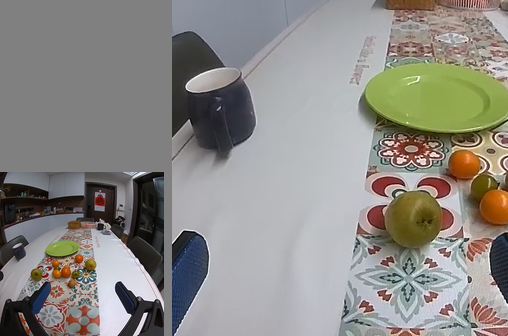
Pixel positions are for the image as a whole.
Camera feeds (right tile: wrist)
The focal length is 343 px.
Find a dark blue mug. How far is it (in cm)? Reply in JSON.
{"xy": [220, 115], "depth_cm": 38.1}
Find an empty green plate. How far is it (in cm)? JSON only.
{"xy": [438, 97], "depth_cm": 50.2}
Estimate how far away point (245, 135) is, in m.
0.441
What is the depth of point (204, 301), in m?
0.245
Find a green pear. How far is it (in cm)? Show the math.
Location: (413, 218)
Edge pixels: (414, 191), (414, 248)
Size in pixels = 248 - 191 = 57 px
Real size ≈ 4.8 cm
Distance from the camera = focal length · real size / size in pixels = 343 · 4.8 / 57 = 28.9 cm
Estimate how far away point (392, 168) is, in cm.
38.0
